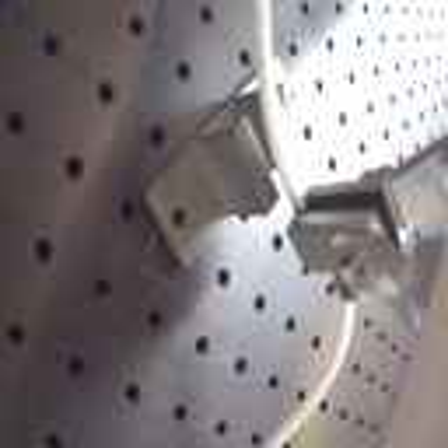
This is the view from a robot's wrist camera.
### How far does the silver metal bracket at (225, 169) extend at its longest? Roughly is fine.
4 cm

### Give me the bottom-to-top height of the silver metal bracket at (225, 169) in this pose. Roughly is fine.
3 cm

